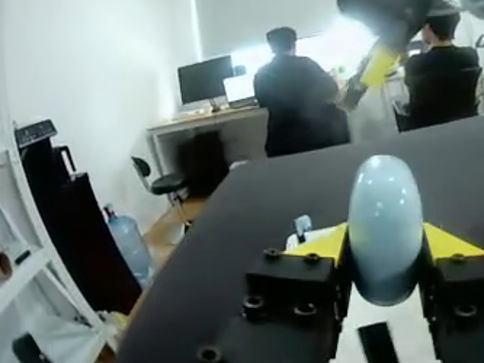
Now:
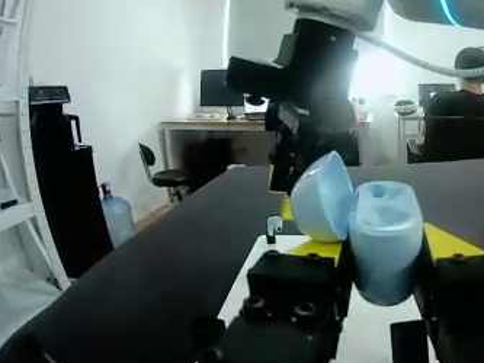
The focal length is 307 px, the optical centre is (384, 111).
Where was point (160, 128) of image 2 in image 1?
[148, 136]
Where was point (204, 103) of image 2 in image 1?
[186, 100]
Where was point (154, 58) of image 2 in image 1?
[130, 66]
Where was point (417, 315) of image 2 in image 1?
hidden
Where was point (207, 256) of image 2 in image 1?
[243, 268]
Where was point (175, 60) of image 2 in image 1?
[150, 63]
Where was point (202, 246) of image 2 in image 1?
[235, 258]
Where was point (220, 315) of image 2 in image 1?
hidden
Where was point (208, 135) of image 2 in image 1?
[196, 132]
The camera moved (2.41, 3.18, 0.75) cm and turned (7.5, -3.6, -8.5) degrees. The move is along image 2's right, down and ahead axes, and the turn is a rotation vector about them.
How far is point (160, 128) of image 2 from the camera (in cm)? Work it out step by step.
In image 1: (148, 136)
Lens distortion: too large to triangulate
Depth ~ 187.8 cm
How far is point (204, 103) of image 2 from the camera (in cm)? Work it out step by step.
In image 1: (186, 100)
Lens distortion: too large to triangulate
Depth ~ 228.5 cm
